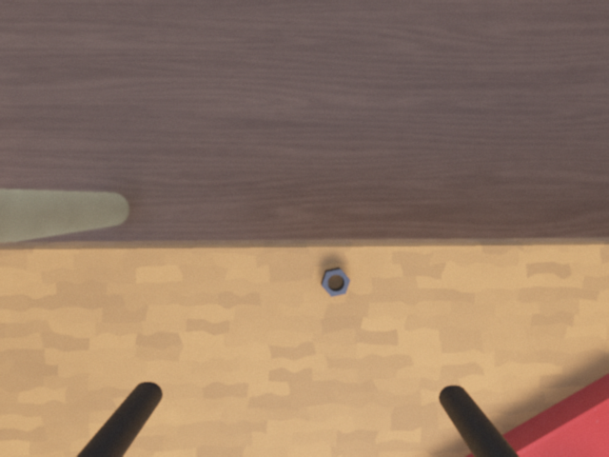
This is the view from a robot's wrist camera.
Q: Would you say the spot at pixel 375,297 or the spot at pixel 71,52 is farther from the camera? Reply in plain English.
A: The farther one is the spot at pixel 71,52.
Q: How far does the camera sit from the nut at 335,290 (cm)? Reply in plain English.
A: Roughly 26.1 cm from the viewpoint.
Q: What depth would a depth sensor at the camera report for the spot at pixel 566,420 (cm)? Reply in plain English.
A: Close to 26.4 cm.
